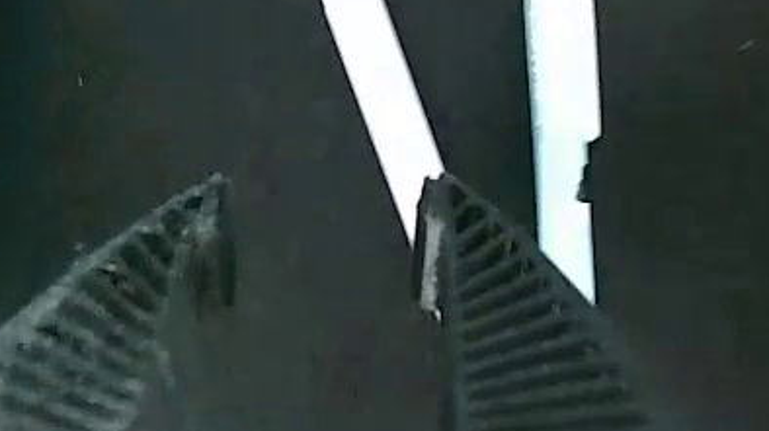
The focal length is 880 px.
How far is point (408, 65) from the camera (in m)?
0.206
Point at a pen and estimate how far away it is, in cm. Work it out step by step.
Location: (563, 43)
Edge pixels: (530, 92), (598, 87)
Size in the image = sqrt((598 - 530)**2 + (92 - 87)**2) = 68 px
True size ~ 1.6 cm
Depth = focal length * true size / size in the image = 880 * 1.6 / 68 = 20.7 cm
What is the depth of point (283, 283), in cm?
20.5
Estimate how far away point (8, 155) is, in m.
0.201
